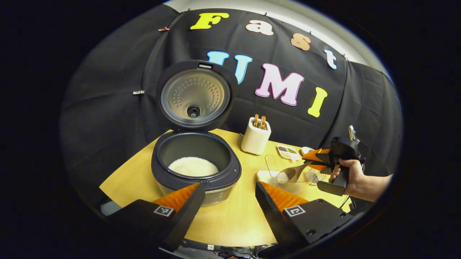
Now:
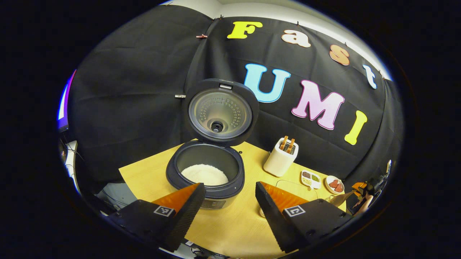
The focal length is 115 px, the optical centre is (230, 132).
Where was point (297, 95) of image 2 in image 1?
[259, 77]
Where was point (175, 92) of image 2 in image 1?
[133, 89]
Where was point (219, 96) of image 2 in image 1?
[195, 76]
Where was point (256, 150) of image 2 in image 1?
[227, 134]
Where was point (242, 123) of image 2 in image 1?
[219, 103]
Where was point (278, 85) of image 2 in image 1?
[241, 69]
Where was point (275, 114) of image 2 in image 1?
[240, 96]
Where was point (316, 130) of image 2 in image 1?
[280, 106]
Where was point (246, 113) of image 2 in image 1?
[224, 91]
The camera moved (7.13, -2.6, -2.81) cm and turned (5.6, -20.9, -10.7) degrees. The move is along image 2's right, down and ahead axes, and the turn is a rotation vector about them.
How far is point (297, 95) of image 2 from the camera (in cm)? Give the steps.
Match in image 1: (259, 77)
Lens distortion: too large to triangulate
Estimated depth: about 66.5 cm
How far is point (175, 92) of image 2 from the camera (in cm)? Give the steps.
Match in image 1: (133, 89)
Lens distortion: too large to triangulate
Estimated depth: about 85.2 cm
